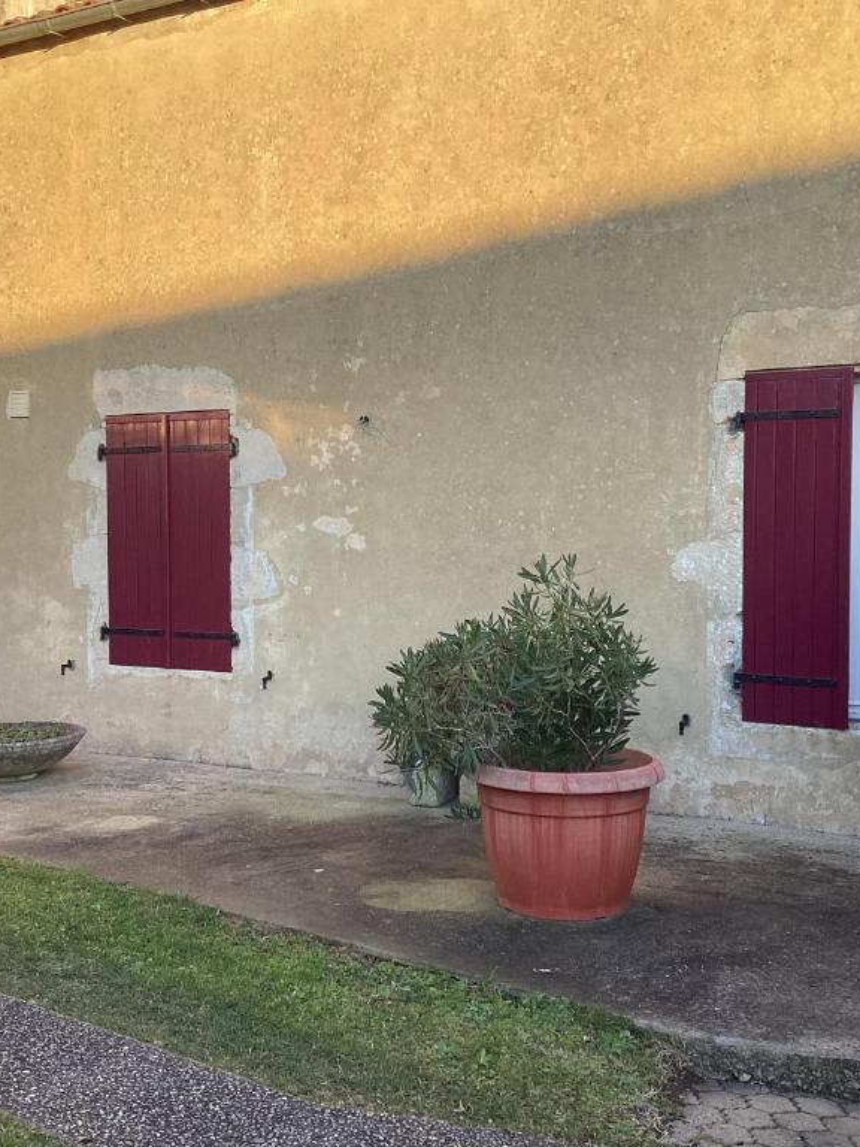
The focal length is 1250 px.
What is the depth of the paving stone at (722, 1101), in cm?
309.8
